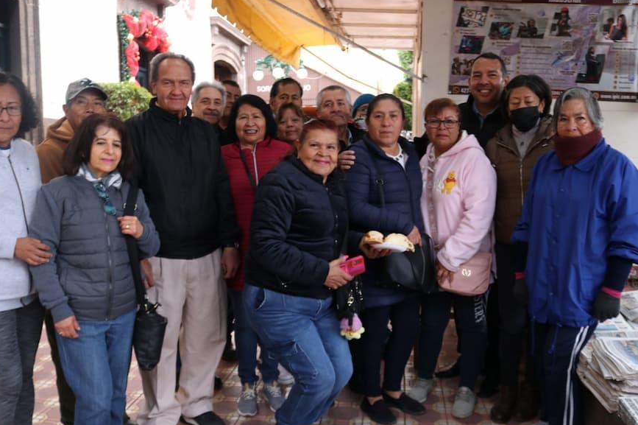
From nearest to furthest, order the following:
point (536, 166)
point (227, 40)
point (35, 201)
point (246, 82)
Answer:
1. point (35, 201)
2. point (536, 166)
3. point (227, 40)
4. point (246, 82)

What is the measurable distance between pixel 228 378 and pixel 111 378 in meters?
1.48

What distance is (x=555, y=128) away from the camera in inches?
112

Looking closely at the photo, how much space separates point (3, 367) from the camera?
7.87 ft

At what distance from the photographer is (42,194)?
2367 millimetres

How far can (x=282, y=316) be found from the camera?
8.63 feet

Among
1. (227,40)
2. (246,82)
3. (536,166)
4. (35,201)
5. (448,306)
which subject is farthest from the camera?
(246,82)

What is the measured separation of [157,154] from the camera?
287 centimetres

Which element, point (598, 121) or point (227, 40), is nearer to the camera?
point (598, 121)

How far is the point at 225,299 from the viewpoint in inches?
130

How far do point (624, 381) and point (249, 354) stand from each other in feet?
6.62

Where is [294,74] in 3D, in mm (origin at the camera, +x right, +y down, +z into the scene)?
(-864, -4915, 19944)

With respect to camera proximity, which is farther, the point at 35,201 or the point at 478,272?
the point at 478,272

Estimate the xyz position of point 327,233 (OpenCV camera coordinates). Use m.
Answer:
(0.04, 0.10, 2.70)

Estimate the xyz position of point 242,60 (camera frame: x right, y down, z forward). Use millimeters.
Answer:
(-2250, -4477, 16479)

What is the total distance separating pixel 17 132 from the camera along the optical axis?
8.21 ft

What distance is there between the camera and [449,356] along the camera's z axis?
437 centimetres

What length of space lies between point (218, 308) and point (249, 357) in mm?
441

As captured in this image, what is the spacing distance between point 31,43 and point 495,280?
6.48 m

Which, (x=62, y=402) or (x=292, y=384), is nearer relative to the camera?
(x=62, y=402)

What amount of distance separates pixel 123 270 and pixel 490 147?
2190 mm

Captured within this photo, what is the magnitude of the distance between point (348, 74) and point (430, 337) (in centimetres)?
763

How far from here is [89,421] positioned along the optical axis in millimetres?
2465
